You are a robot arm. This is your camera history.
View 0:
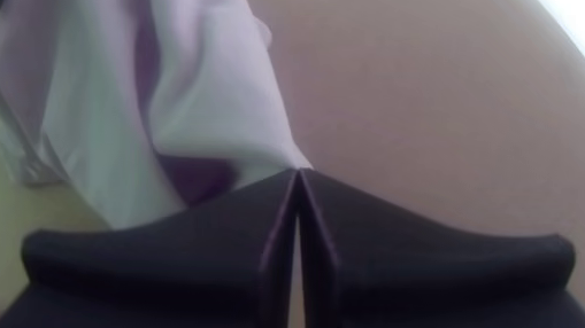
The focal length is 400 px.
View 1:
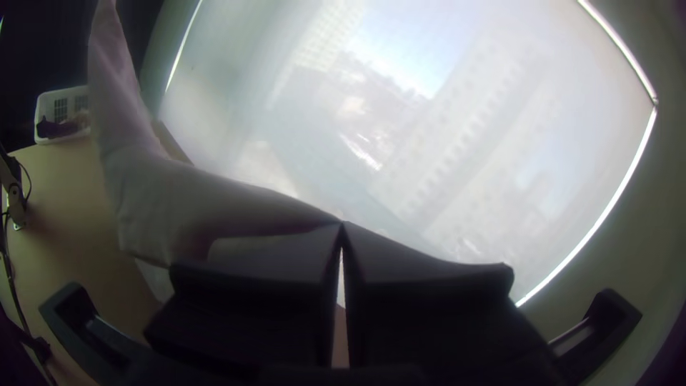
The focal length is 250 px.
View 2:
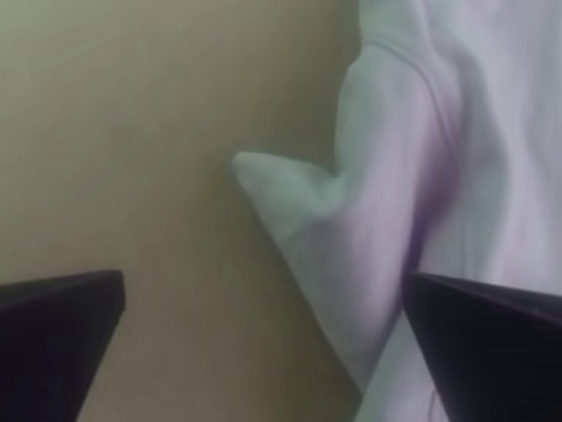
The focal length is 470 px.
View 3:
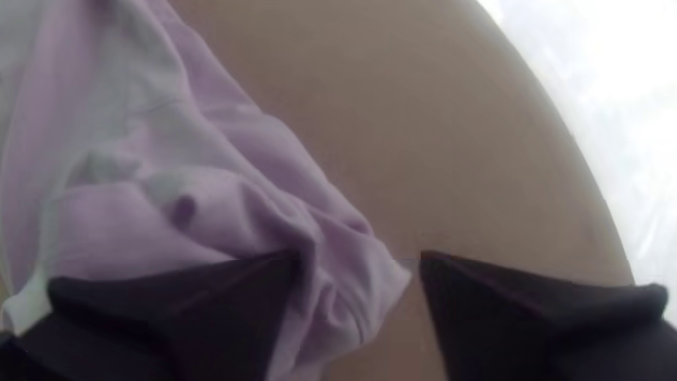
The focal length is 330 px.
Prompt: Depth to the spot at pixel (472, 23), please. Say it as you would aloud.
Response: eight inches

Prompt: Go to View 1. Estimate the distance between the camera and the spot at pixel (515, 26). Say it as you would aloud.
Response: nineteen inches

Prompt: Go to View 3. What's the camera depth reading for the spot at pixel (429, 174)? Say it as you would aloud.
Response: seven inches

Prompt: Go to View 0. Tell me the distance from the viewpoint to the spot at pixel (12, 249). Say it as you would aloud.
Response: thirteen inches

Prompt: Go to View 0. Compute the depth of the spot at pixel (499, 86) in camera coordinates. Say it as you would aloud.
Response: fourteen inches

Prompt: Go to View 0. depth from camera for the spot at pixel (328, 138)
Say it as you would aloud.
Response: fourteen inches

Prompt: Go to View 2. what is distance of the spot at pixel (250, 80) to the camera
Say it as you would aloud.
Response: seven inches

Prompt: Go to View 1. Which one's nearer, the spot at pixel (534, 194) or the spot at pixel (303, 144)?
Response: the spot at pixel (534, 194)

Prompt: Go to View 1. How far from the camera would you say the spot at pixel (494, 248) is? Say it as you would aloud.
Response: twenty-four inches

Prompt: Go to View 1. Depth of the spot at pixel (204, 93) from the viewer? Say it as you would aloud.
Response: thirty-seven inches

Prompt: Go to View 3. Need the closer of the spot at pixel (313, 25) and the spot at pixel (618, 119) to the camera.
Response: the spot at pixel (313, 25)

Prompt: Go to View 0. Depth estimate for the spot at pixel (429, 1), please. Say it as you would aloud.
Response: fourteen inches

